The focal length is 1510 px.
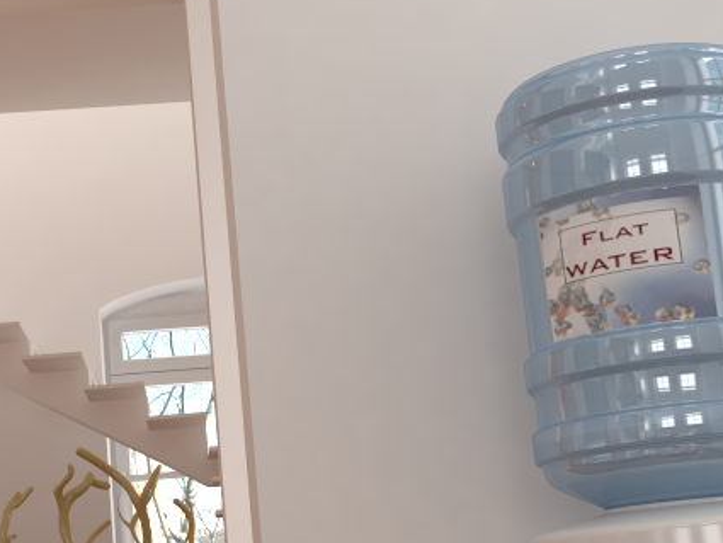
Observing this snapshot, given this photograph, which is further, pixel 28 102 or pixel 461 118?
pixel 28 102

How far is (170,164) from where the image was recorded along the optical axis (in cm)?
888

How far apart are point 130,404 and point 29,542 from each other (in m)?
1.12

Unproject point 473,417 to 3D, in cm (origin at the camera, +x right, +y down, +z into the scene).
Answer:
(16, 22, 223)

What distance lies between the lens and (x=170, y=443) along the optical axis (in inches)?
309

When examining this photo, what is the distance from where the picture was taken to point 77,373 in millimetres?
7888

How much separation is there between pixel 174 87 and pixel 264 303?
5387 millimetres

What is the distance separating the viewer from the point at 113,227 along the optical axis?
8760 mm

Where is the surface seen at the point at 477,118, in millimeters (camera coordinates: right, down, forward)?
(177, -235, 2334)

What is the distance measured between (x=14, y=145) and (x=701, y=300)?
7.42m

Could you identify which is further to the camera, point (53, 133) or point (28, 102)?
point (53, 133)

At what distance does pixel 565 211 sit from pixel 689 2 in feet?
2.13

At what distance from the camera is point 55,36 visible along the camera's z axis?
668 cm

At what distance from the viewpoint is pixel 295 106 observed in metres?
2.31

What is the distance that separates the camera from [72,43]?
22.2 ft

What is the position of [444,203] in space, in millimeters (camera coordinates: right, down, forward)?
(126, -103, 2299)

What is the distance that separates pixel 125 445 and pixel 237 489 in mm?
3515

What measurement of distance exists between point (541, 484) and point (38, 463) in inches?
259

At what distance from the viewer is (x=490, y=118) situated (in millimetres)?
2335

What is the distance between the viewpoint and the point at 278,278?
2247mm

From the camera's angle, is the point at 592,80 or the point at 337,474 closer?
the point at 592,80

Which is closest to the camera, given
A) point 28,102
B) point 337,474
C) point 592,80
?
point 592,80

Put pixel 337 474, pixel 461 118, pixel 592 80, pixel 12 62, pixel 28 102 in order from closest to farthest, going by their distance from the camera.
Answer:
1. pixel 592 80
2. pixel 337 474
3. pixel 461 118
4. pixel 12 62
5. pixel 28 102
